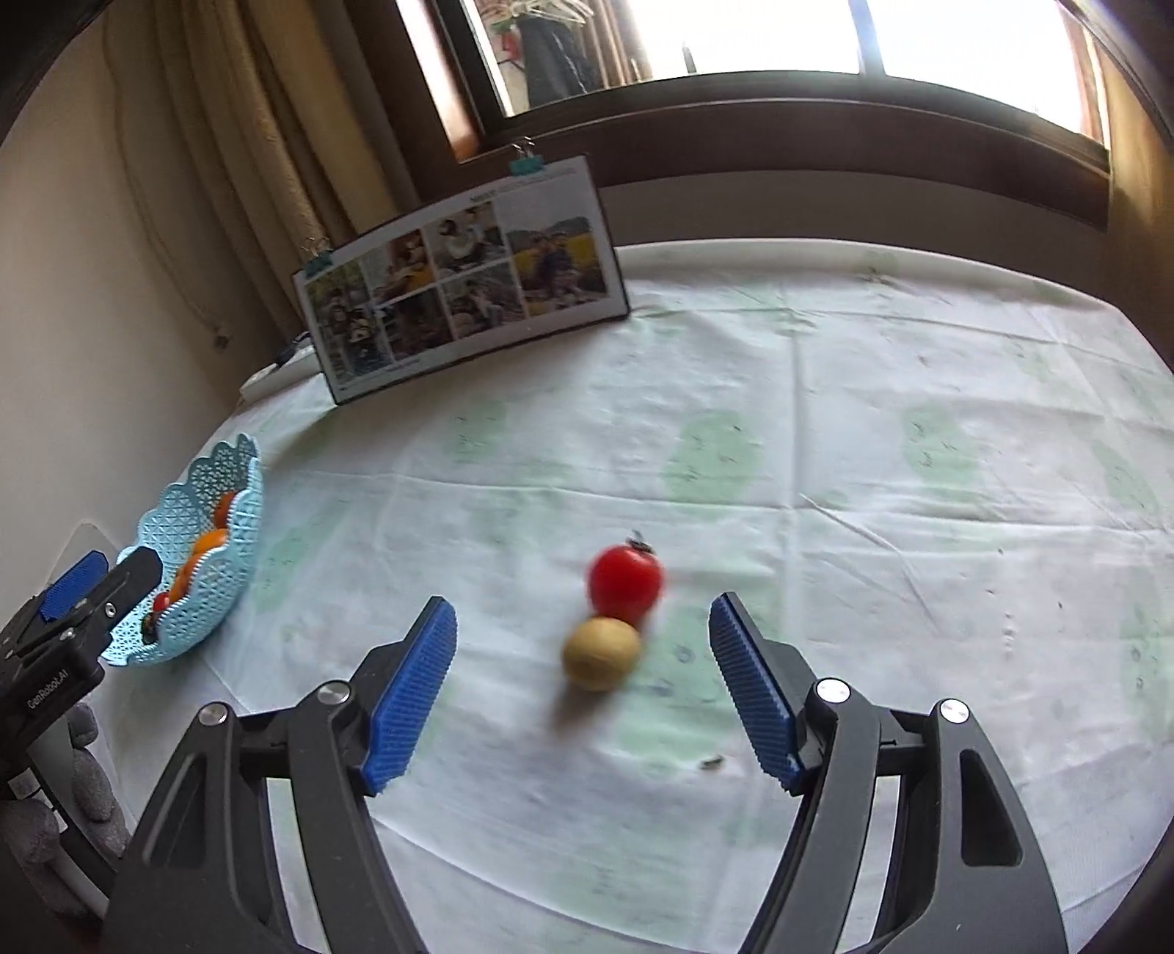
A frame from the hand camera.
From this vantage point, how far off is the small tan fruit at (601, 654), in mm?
140mm
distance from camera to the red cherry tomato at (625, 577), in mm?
156mm
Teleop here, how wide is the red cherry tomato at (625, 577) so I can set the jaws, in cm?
2.8cm
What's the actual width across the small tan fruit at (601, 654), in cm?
2.4cm
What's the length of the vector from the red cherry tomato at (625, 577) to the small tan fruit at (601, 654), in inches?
1.2in
